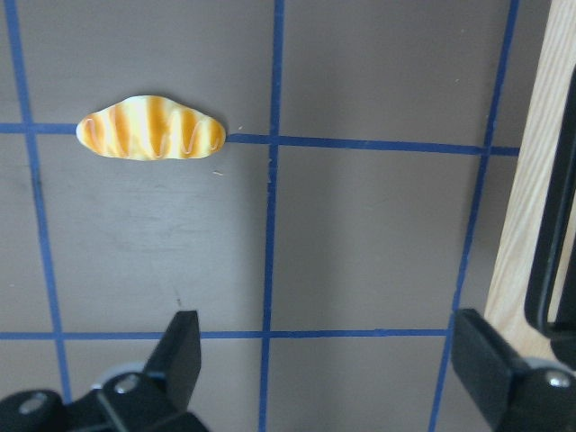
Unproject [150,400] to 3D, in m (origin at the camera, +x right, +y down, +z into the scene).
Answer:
(-0.032, 0.041, 0.093)

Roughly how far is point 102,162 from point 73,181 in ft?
0.12

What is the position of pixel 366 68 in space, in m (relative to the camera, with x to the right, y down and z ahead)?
(0.073, -0.149, 0.429)

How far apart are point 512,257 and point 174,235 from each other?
1.079 ft

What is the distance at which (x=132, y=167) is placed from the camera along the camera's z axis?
1.416ft

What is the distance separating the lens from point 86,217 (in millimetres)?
442

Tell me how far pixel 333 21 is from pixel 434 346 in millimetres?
413

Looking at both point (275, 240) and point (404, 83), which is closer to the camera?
point (404, 83)

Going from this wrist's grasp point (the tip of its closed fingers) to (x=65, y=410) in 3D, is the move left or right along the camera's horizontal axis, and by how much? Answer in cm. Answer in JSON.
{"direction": "left", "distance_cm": 6.4}

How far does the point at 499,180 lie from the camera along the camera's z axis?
0.49 metres

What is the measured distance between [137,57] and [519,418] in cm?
41.8

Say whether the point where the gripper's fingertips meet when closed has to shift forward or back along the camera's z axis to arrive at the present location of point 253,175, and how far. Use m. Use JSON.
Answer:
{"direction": "forward", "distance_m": 0.290}

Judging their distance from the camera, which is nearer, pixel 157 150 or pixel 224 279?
pixel 157 150

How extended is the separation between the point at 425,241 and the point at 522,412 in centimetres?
43.1

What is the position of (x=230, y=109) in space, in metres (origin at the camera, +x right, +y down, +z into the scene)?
(-0.065, -0.106, 0.425)

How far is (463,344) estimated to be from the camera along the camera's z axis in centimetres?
13.5

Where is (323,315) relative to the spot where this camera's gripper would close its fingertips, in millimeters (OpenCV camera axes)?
(23, 85, 356)

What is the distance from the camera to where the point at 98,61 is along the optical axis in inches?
15.61

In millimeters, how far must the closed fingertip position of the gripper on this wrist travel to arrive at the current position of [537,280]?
193

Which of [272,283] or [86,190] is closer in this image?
[86,190]

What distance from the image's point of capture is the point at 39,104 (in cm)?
40.2

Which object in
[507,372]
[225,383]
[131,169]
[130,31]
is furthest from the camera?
[225,383]

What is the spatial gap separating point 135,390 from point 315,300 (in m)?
0.42

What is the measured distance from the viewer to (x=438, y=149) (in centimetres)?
46.5

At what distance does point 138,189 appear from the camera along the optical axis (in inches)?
17.30

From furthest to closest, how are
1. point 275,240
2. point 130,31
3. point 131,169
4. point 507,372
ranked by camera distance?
point 275,240, point 131,169, point 130,31, point 507,372

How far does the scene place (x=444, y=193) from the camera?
0.48 metres
